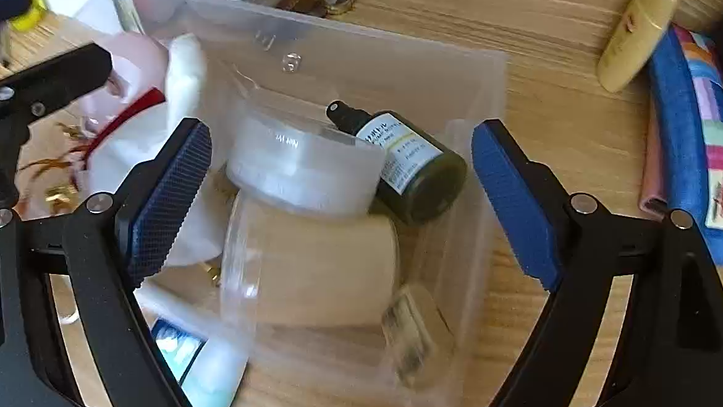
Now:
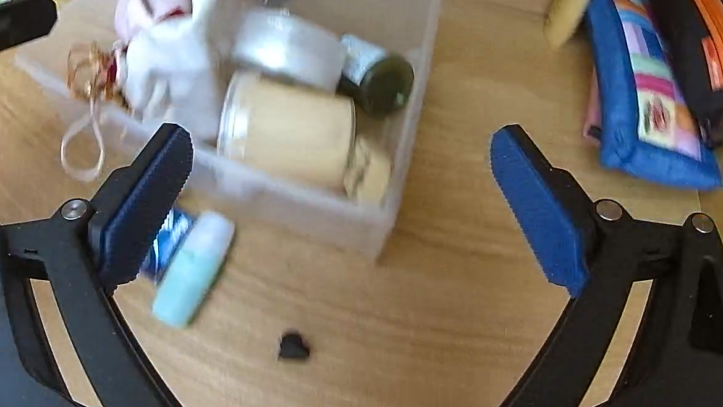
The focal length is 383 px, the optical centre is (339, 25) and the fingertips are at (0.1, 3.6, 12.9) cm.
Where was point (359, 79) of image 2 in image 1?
[401, 187]
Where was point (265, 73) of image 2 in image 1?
[274, 205]
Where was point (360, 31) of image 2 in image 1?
[397, 106]
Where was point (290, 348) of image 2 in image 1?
out of view
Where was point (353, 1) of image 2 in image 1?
[385, 62]
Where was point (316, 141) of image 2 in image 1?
[347, 290]
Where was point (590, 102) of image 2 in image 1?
[649, 166]
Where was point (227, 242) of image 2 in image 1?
[239, 373]
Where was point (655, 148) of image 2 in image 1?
[719, 233]
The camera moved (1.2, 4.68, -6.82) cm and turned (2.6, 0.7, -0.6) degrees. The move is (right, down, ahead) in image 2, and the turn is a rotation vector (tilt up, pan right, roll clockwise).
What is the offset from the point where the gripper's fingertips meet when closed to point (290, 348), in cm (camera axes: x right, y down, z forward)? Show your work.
In image 1: out of view, so can't triangulate
Estimated depth ≈ 13.7 cm
Right of the camera ≈ -2.4 cm
Down from the camera ≈ 15.8 cm
Offset = (right, down, depth) − fingertips = (-2.4, 15.8, 13.7) − (0.1, 3.6, 12.9) = (-2.5, 12.2, 0.8) cm
If I closed now, would that point be between the fingertips? no
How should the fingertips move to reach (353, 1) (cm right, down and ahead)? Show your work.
In image 1: (385, 62)
Lens distortion: small
Without the rotation = (385, 62) rotated by (-2.6, -0.7, 0.6) degrees = (380, 80)
Parallax in y = 80 − 1 = 79 px
Pixels from centre = 80 − 25 = 55 px
Depth = (focal length × move down − pixels from centre × move ahead) / parallax = (383 × 4.68 − 55 × (-6.82)) / 79 = (1792.44 − (-375.1)) / 79 = 2167.54 / 79 = 27.4 cm
Right of the camera = (x − centre x) × depth / focal length = (353 − 339) × 27.4 / 383 = 1.0 cm
Down from the camera = (y − centre y) × depth / focal length = (1 − 25) × 27.4 / 383 = -1.7 cm
Offset = (right, down, depth) − fingertips = (1.0, -1.7, 27.4) − (0.1, 3.6, 12.9) = (0.9, -5.3, 14.5) cm
If I closed now, would that point be between the fingertips? no
